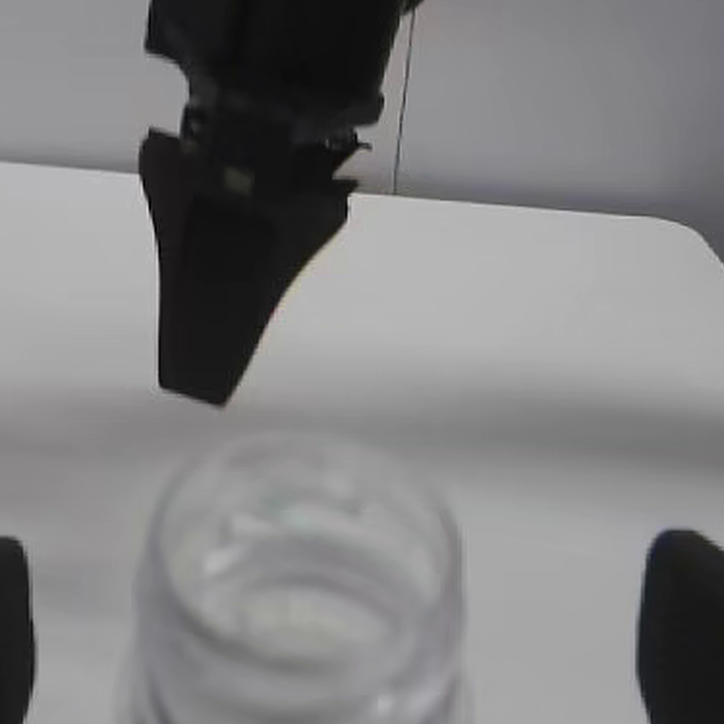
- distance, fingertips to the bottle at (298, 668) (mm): 181
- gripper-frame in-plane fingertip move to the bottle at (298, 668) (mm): left: 9, down: 124
